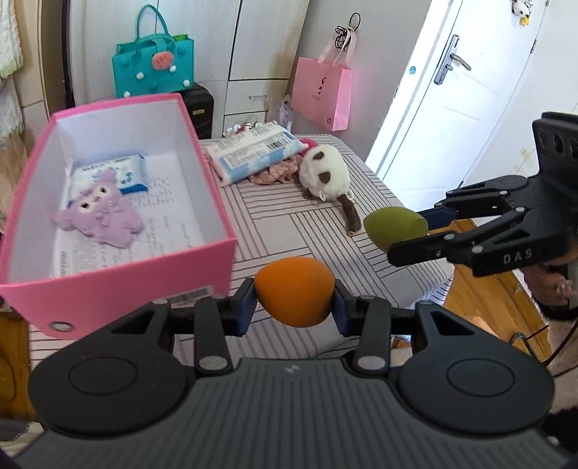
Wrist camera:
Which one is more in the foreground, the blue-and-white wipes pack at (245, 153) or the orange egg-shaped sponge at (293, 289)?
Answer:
the orange egg-shaped sponge
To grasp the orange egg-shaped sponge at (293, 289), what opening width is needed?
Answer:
1.6 inches
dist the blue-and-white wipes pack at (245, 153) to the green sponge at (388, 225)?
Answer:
10.6 inches
